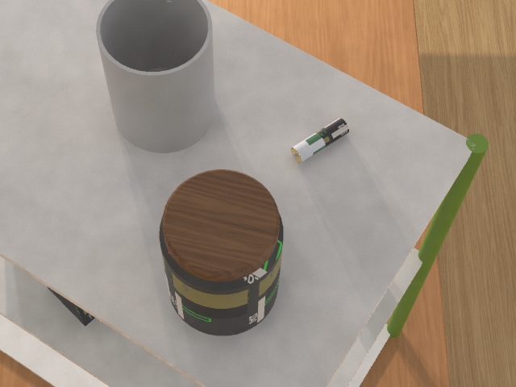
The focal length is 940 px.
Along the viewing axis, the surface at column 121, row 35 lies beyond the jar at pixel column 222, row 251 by 14 cm.
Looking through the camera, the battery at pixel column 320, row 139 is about 77 cm away.
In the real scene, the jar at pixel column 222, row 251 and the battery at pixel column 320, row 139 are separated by 19 cm, point to point.
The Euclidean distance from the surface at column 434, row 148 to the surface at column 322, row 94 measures 11 cm.
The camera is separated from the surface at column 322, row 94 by 80 cm.
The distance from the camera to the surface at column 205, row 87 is 73 cm.
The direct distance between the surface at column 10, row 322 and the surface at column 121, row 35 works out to 57 cm.
